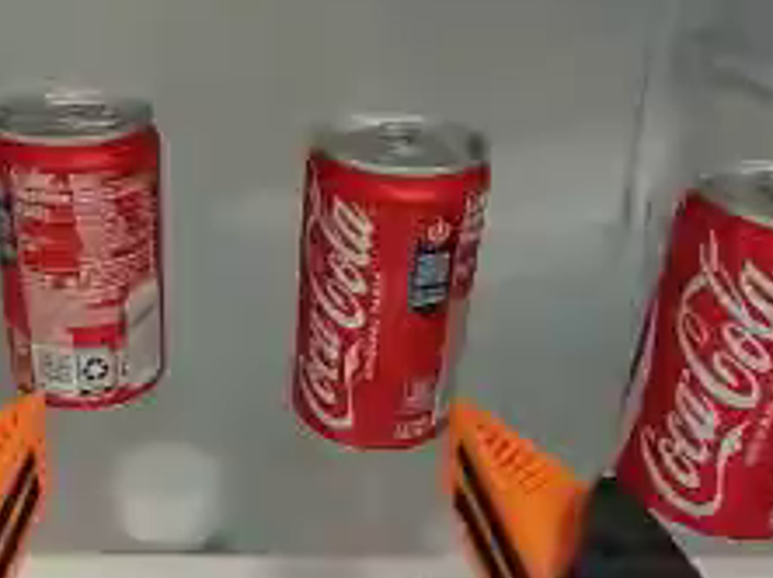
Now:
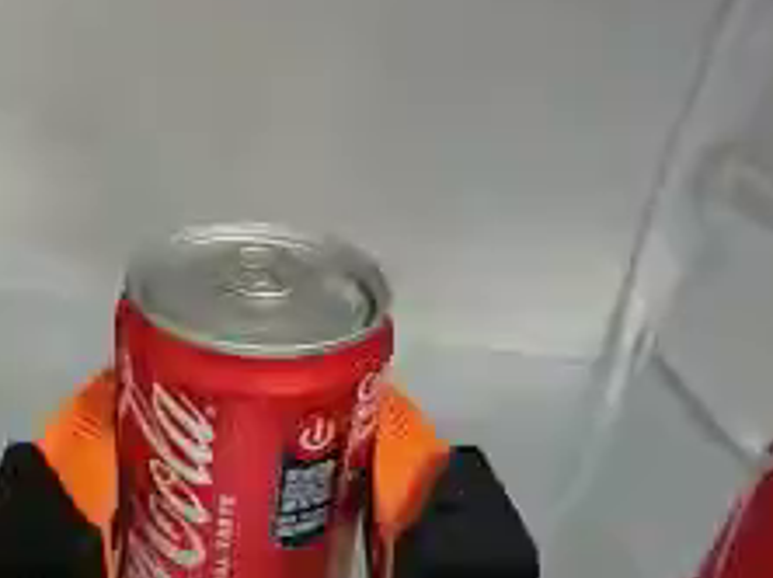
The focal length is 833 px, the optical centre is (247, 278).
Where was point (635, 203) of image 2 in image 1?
[631, 94]
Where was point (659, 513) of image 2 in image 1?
hidden
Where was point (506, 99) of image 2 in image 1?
[513, 21]
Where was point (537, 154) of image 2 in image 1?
[545, 63]
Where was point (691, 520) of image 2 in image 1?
hidden
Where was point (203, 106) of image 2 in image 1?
[273, 57]
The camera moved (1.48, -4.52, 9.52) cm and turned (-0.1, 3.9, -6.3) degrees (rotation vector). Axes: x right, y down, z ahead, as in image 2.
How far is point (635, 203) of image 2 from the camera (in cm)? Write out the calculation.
Same point in image 1: (631, 94)
Lens distortion: small
Corrected for the turn = (631, 94) rotated by (0.1, -3.9, 6.3) degrees = (582, 137)
Disparity in y = 137 - 203 = -66 px
Pixels from centre = 137 - 278 = -141 px
Depth = (focal length * move down - pixels from centre * move ahead) / disparity = (833 * (-4.52) - (-141) * 9.52) / (-66) = (-3765.16 - (-1342.32)) / (-66) = -2422.84 / (-66) = 36.7 cm
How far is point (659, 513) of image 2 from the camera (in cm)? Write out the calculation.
Same point in image 1: hidden, so can't triangulate
Estimated depth ≈ 31.9 cm
